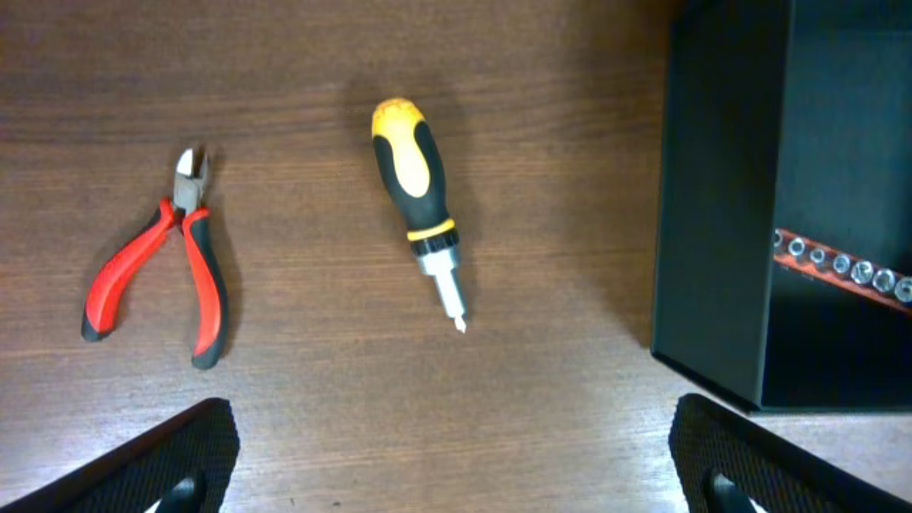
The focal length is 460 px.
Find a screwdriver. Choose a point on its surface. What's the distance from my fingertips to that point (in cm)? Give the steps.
Where the fingertips would meet: at (452, 421), depth ≈ 9.5 cm
Screwdriver: at (406, 151), depth ≈ 21.3 cm
Ahead = object depth - fingertip depth = 21.3 - 9.5 = 11.8 cm
Right of the fingertips ≈ -2.2 cm
Down from the fingertips ≈ -8.2 cm
Straight-line distance = sqrt(ahead^2 + right^2 + down^2) = sqrt(11.8^2 + (-2.2)^2 + (-8.2)^2) = 14.5 cm
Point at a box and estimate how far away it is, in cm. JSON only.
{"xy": [802, 178], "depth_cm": 25.2}
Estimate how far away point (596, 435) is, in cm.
26.0
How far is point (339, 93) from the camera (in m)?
0.239
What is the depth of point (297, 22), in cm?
23.6
